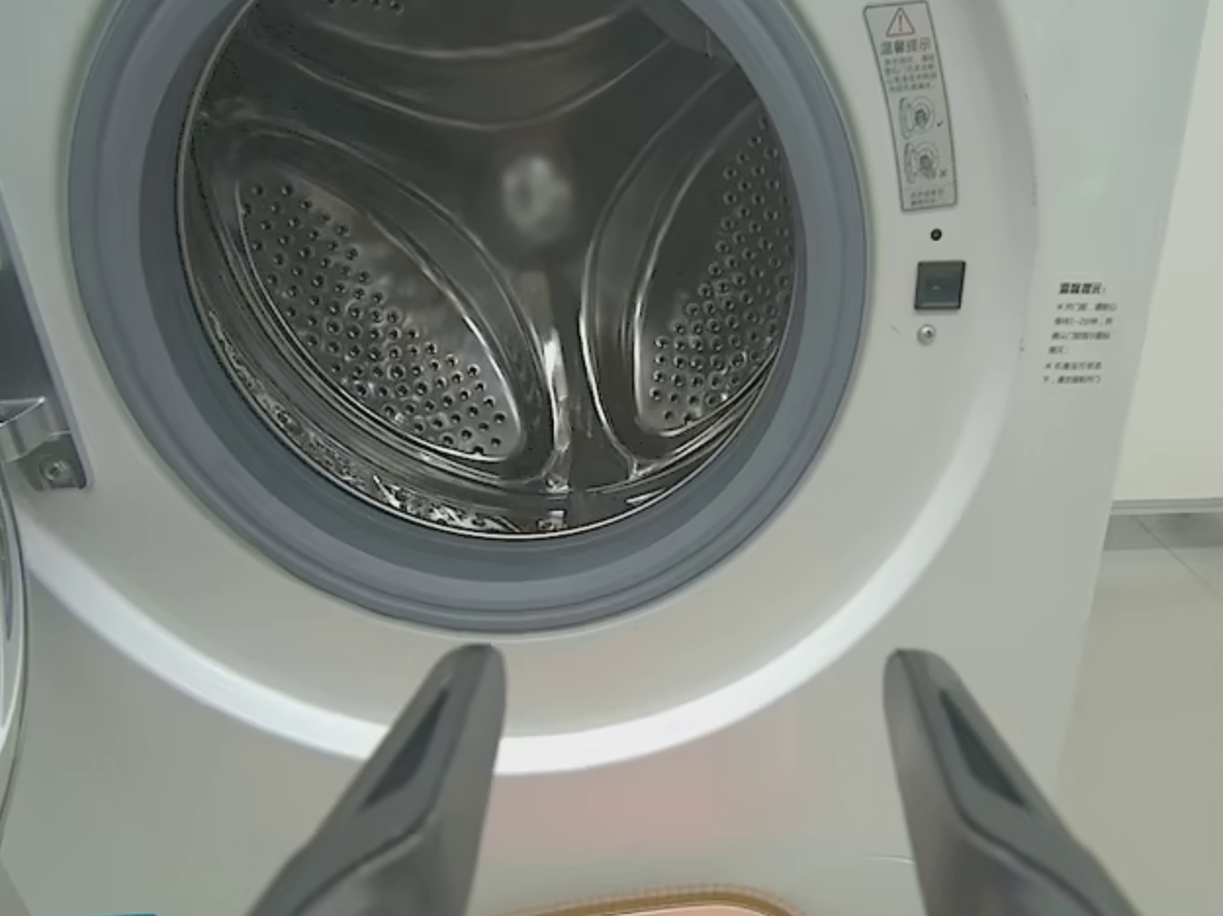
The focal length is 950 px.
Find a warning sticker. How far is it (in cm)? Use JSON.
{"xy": [906, 102], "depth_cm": 38.1}
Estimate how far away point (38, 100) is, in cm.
35.3
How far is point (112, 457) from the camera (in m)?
0.421
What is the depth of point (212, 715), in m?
0.460
